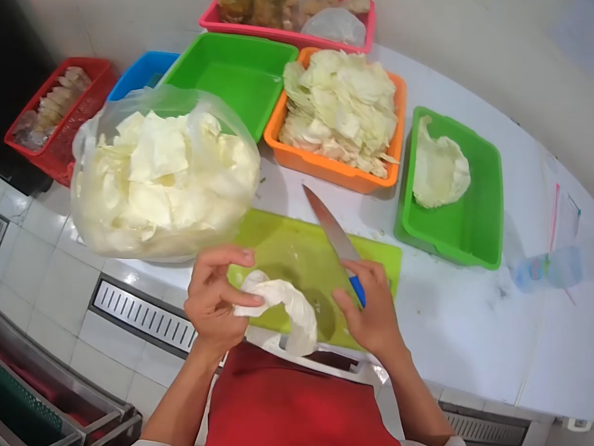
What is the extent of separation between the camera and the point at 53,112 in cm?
119.9

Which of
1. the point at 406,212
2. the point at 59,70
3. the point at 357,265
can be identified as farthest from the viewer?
the point at 59,70

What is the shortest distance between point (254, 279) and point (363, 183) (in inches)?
14.26

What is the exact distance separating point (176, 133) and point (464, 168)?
51.8 cm

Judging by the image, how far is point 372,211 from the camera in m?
0.591

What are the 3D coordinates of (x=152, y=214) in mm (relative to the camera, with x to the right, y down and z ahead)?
(-185, -15, 354)

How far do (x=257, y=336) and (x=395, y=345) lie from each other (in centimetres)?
24.9

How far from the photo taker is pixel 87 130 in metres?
0.268

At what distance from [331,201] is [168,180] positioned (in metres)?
0.331

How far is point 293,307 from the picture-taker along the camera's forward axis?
0.963ft

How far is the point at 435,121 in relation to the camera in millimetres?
593

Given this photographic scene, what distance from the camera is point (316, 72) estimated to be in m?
0.464

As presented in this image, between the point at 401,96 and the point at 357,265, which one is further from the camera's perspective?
the point at 401,96

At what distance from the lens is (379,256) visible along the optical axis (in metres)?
0.550

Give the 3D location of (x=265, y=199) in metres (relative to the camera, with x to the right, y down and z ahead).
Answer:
(-0.059, -0.045, 0.566)

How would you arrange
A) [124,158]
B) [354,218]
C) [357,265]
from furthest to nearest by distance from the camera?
[354,218] → [357,265] → [124,158]

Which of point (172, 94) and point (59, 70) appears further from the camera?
point (59, 70)

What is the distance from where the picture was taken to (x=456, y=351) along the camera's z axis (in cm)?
50.2

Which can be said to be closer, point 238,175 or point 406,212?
point 238,175

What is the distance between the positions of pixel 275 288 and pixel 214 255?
6.9cm

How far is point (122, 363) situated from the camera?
130.0 centimetres

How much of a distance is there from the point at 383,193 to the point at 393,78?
10.51 inches

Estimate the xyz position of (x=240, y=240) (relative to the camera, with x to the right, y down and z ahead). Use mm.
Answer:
(-101, 31, 530)
